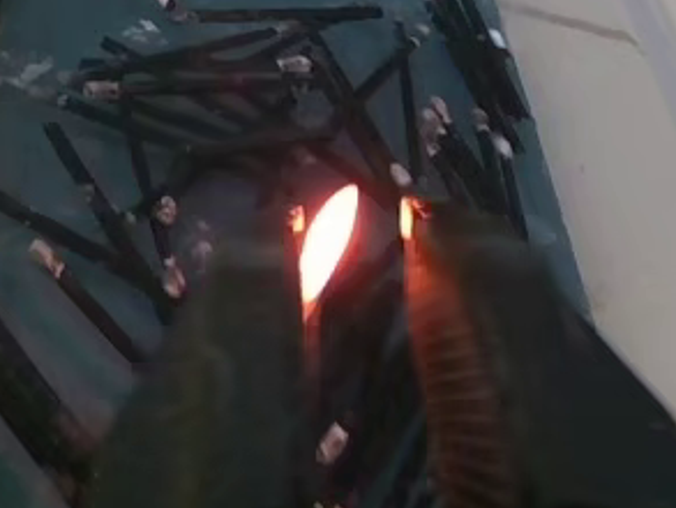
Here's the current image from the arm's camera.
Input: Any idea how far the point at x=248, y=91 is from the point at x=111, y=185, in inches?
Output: The direct distance between the point at x=248, y=91 and the point at x=111, y=185 works out to 1.4 inches.
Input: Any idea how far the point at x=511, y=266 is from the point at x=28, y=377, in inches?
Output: The direct distance between the point at x=511, y=266 and the point at x=28, y=377 works out to 3.3 inches.
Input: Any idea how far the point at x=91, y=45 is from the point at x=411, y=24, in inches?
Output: The direct distance between the point at x=91, y=45 and the point at x=411, y=24 works out to 3.1 inches.
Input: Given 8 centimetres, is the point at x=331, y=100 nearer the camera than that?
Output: No.
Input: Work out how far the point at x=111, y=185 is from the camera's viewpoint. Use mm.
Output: The distance between the lens and the point at x=111, y=185 is 167 millimetres.
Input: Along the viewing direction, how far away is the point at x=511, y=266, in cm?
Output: The depth of the point at x=511, y=266 is 8.3 centimetres.
